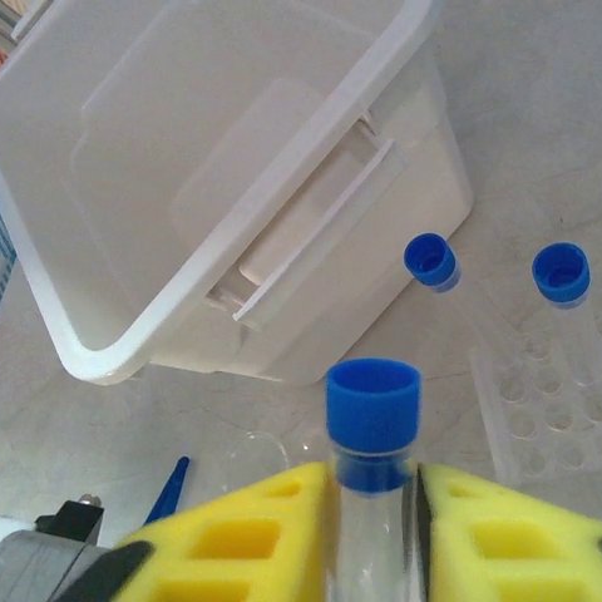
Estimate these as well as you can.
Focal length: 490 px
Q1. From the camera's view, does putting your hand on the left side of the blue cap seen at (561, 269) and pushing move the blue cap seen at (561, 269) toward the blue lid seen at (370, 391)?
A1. no

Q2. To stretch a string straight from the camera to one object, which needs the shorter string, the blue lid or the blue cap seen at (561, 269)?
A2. the blue lid

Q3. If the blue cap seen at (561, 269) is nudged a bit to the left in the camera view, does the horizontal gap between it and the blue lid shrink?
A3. yes

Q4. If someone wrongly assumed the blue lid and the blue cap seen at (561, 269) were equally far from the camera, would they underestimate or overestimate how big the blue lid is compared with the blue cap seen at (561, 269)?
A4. overestimate

